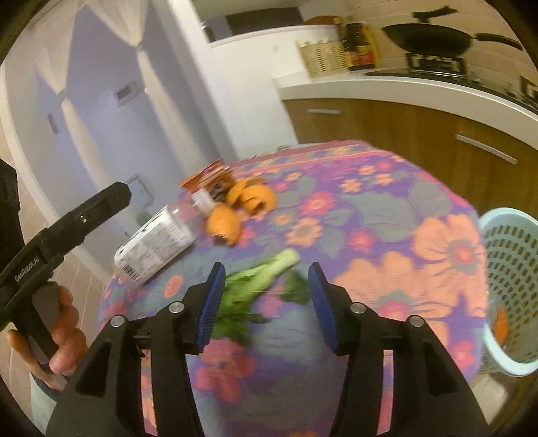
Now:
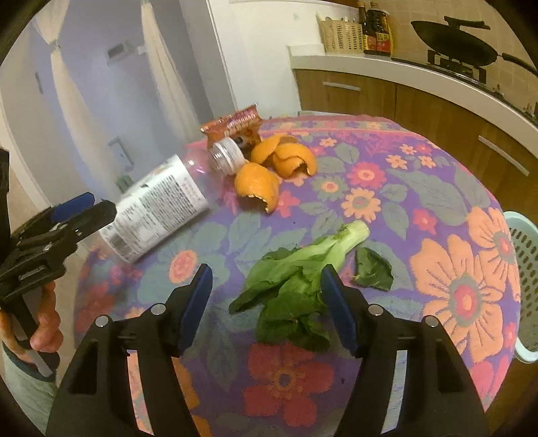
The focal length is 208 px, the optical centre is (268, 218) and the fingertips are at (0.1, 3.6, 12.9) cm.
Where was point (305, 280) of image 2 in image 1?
[234, 293]
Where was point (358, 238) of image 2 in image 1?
[286, 263]
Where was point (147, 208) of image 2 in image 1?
[147, 246]
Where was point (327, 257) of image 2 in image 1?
[255, 278]
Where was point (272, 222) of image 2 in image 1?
[233, 252]
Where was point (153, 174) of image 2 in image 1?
[150, 221]
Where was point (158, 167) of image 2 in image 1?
[154, 216]
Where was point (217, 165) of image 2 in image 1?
[195, 211]
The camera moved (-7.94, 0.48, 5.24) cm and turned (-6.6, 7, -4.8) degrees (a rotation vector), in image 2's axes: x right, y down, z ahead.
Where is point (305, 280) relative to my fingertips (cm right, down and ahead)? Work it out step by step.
Same point in image 1: (234, 293)
Lens distortion: small
Corrected for the turn = (234, 293) rotated by (6.6, -7, 4.8) degrees = (204, 265)
Parallax in x = 204 − 305 = -101 px
Pixels from centre = 204 − 268 = -64 px
Depth = (focal length × move right − pixels from centre × move ahead) / parallax = (208 × (-7.94) − (-64) × 5.24) / (-101) = (-1651.52 − (-335.36)) / (-101) = -1316.16 / (-101) = 13.0 cm
Right of the camera ≈ 2.5 cm
Down from the camera ≈ 4.0 cm
Offset = (right, down, depth) − fingertips = (2.5, 4.0, 13.0) − (0.1, 3.6, 12.9) = (2.4, 0.4, 0.1) cm
Is that point where the fingertips would close? maybe
